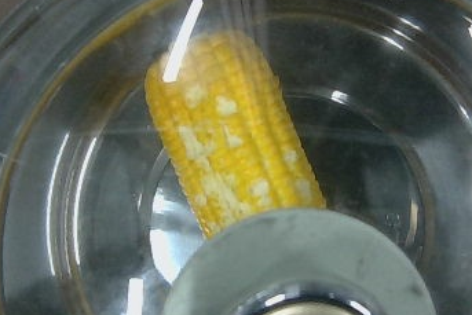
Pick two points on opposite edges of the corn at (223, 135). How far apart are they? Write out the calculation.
True size ≈ 4.6 cm
Opposite edges: (171, 156), (286, 111)
Apparent size = sqrt((286 - 171)^2 + (156 - 111)^2) = 123 px
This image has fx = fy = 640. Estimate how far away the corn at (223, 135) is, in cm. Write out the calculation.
Distance = focal length * true size / apparent size = 640 * 4.6 / 123 = 23.9 cm
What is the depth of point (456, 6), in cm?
19.9
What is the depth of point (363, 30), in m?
0.238
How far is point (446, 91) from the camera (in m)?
0.246
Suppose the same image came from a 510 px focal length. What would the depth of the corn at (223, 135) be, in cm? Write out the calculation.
Distance = focal length * true size / apparent size = 510 * 4.6 / 123 = 19.1 cm
